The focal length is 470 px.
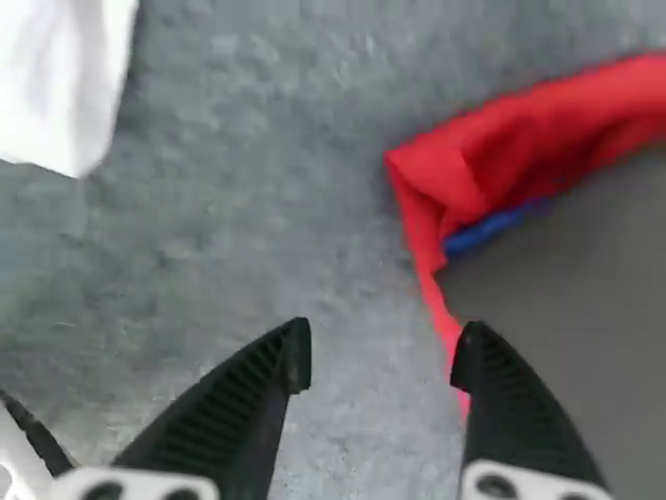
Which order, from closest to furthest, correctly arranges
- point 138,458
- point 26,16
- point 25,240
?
point 138,458 → point 26,16 → point 25,240

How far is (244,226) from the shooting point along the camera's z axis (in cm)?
18.1

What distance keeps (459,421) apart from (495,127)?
14.8 centimetres

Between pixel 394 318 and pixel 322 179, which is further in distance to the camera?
pixel 394 318

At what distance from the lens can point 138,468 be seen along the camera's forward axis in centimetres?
7.8

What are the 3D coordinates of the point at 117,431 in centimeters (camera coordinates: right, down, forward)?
(-9.5, 7.6, 19.7)

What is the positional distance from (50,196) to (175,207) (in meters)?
0.041

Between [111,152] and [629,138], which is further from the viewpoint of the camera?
[629,138]

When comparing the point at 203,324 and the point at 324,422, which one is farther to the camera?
the point at 324,422

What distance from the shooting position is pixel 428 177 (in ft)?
0.569

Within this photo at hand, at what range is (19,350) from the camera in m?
0.176

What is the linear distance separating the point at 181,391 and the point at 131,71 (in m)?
0.126

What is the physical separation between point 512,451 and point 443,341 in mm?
138

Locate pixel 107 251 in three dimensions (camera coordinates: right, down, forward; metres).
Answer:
(-0.086, 0.000, 0.172)

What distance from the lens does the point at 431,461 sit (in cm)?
24.7

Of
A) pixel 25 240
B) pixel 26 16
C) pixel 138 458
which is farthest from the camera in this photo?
pixel 25 240

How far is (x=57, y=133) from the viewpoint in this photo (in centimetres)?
15.6

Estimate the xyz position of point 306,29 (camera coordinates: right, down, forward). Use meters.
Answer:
(-0.013, -0.077, 0.164)

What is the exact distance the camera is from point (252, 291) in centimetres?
19.1

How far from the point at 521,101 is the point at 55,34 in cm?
16.1

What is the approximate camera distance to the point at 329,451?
22.8cm

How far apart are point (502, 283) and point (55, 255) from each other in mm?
157

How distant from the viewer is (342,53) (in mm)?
169
